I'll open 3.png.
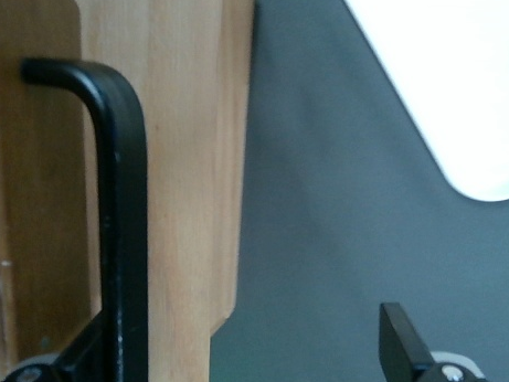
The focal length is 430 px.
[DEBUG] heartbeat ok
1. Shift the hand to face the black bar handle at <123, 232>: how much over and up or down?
Left by 0.029 m and up by 0.042 m
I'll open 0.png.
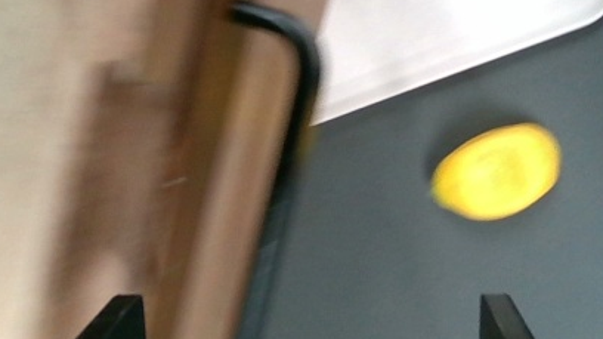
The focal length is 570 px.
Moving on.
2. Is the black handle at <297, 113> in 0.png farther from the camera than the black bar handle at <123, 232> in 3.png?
Yes
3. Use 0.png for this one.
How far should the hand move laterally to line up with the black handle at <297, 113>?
Left by 0.003 m
